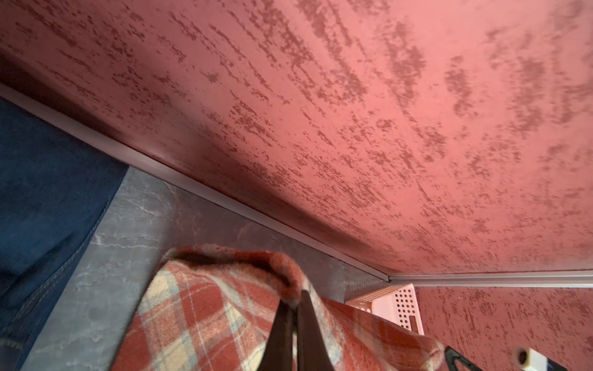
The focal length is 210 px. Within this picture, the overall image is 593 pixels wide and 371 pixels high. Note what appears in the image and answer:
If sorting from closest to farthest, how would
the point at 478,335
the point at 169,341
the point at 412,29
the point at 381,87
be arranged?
1. the point at 412,29
2. the point at 381,87
3. the point at 169,341
4. the point at 478,335

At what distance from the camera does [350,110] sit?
0.199 meters

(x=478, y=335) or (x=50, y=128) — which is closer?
(x=50, y=128)

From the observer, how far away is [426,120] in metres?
0.196

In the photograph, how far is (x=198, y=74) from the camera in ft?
0.623

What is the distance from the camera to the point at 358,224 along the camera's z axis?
16.75 inches

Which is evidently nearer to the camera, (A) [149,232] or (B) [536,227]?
(A) [149,232]

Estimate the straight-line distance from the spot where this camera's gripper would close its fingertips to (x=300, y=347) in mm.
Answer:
28

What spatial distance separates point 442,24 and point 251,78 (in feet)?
0.473

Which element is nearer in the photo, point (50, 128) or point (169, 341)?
point (50, 128)

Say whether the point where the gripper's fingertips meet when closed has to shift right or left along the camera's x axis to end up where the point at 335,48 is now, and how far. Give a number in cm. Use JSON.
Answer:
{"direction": "right", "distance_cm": 3.2}

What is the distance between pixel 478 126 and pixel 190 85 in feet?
0.906

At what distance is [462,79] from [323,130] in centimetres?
12.0

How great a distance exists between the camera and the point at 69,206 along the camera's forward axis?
0.179 metres

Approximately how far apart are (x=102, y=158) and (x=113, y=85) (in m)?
0.071

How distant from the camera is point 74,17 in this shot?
163 mm

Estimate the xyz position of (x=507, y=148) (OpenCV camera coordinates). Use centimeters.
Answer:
(21.6, -3.3, 21.1)

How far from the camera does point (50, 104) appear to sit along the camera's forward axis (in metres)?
0.250

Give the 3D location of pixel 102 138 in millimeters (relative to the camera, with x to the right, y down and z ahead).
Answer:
(-252, -56, 272)

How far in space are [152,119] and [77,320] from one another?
0.211m

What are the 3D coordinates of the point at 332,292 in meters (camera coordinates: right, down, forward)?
(0.095, 0.254, 0.522)

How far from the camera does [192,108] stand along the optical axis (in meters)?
0.225

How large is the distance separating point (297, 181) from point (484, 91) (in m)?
0.223

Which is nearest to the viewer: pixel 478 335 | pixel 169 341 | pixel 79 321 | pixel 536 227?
pixel 79 321

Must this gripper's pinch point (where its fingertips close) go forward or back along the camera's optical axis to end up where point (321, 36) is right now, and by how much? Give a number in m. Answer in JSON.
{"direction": "forward", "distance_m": 0.056}

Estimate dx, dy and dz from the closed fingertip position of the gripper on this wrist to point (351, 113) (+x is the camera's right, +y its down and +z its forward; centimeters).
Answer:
(5.6, -11.5, 10.8)

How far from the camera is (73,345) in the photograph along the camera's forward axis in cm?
20.6
